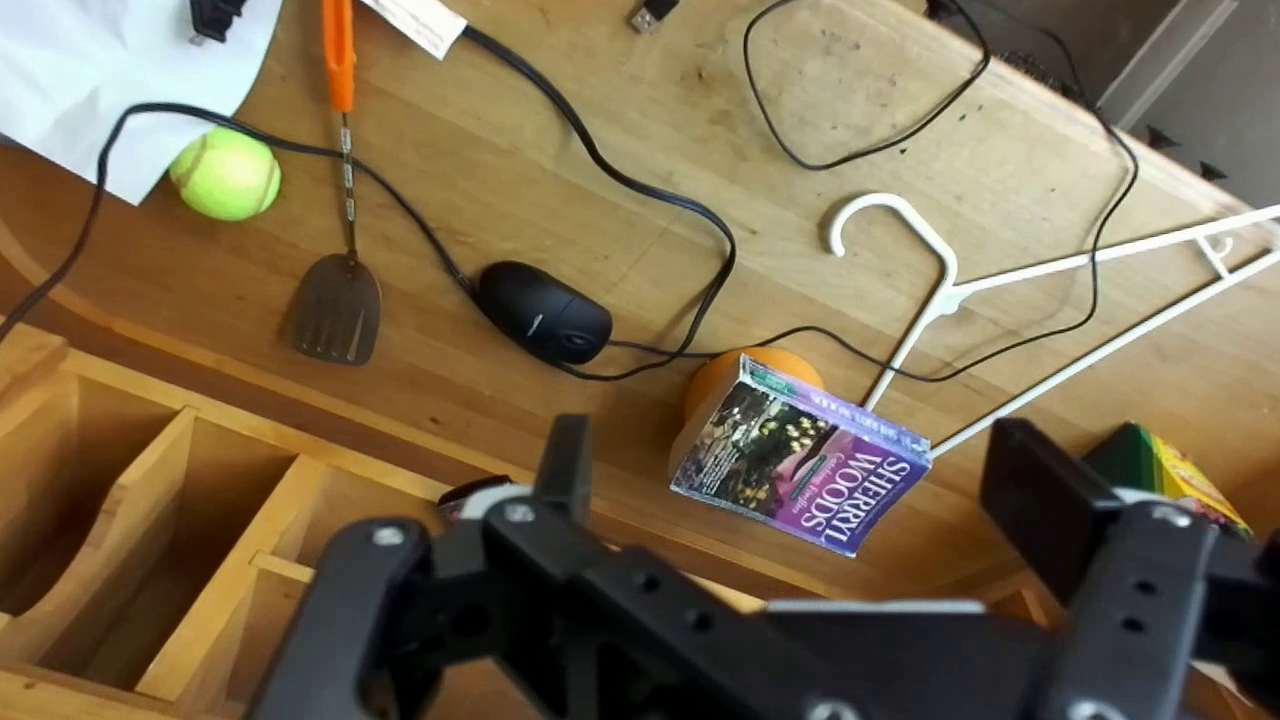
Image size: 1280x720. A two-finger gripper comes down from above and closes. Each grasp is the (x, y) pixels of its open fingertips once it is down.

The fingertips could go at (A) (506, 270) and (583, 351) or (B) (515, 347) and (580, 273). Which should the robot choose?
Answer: B

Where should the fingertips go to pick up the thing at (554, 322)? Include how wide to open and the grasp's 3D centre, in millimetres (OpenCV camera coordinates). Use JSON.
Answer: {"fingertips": [[519, 352], [575, 269]], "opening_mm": 90, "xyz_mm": [-77, -39, 568]}

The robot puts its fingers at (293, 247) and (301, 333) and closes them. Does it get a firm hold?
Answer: No

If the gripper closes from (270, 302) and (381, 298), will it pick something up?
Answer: No

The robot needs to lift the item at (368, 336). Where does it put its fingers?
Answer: [[287, 310], [389, 332]]

